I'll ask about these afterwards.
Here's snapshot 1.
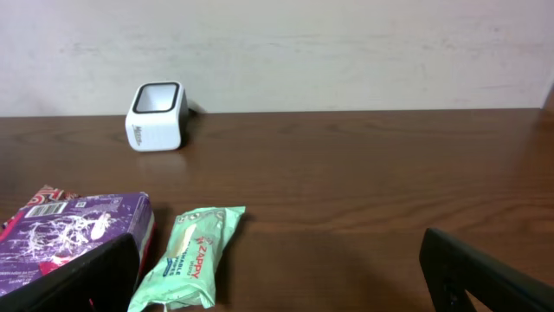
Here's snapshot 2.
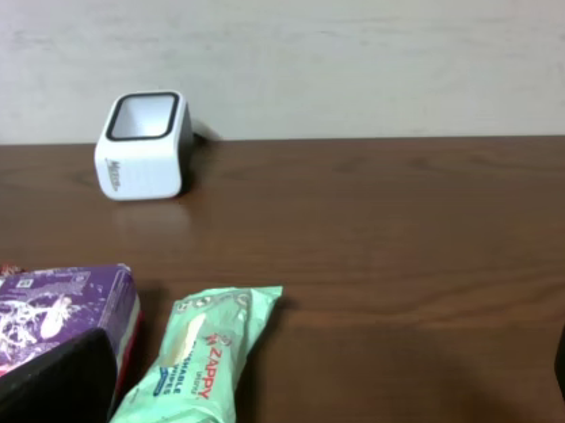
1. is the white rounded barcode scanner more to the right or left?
Left.
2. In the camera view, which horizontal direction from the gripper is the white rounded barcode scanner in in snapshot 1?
Left.
